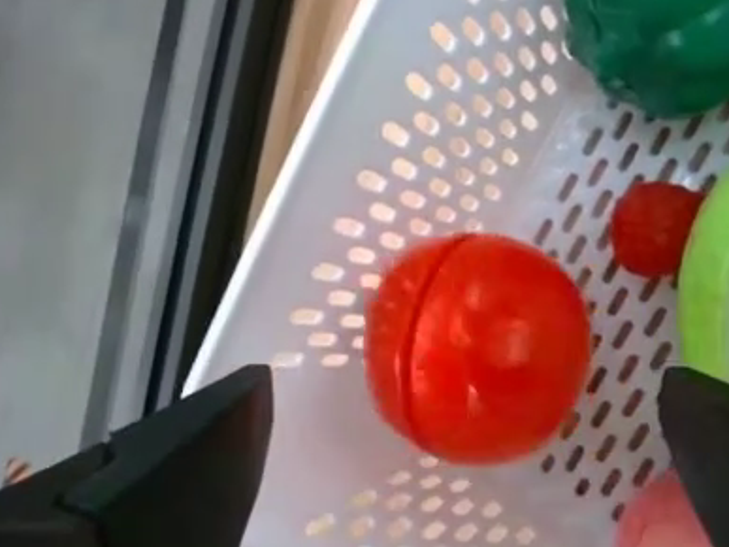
Prompt: With fingertips that can travel 67 mm in a straight line, would the gripper fail to reach the round red plastic tomato located at column 490, row 332? Reply YES or NO.
Response: NO

Prompt: The red berry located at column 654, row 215 is the target. Which way does the round red plastic tomato located at column 490, row 332 have to move in the image to reach it, right or left?
Response: right

Prompt: down or up in the image to bring the gripper closer to the red berry?
Response: up

Prompt: Does 100 mm of forward motion undershoot the red berry, in terms of where the gripper's fingertips end up? Reply YES or NO.
Response: NO

